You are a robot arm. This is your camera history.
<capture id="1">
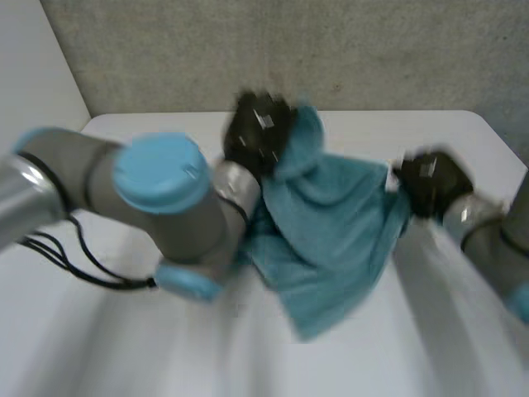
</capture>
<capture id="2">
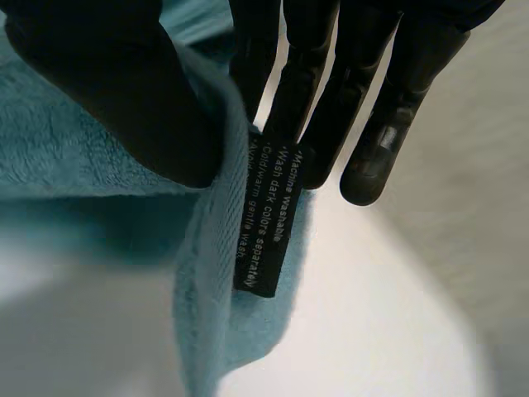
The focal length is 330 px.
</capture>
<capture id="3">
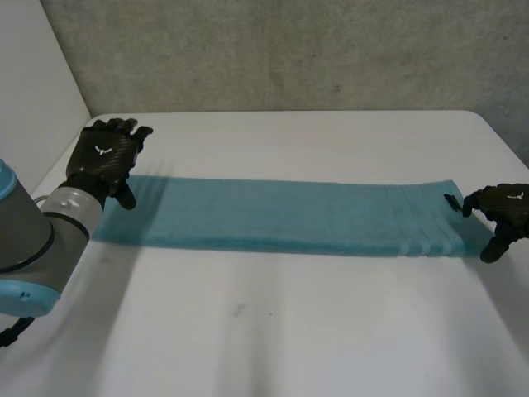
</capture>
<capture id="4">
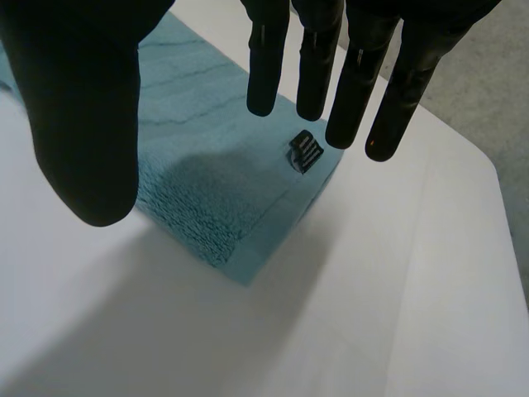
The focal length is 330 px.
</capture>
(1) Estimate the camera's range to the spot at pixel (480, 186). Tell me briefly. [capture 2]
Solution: Somewhere near 555 mm.
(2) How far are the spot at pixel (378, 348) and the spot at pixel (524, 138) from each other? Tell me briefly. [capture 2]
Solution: Somewhere around 409 mm.
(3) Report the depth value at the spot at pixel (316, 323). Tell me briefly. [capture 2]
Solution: Roughly 351 mm.
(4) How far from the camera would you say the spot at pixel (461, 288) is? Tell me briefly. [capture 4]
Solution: Approximately 296 mm.
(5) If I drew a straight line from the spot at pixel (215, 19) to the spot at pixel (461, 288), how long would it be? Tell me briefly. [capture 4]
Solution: 435 mm
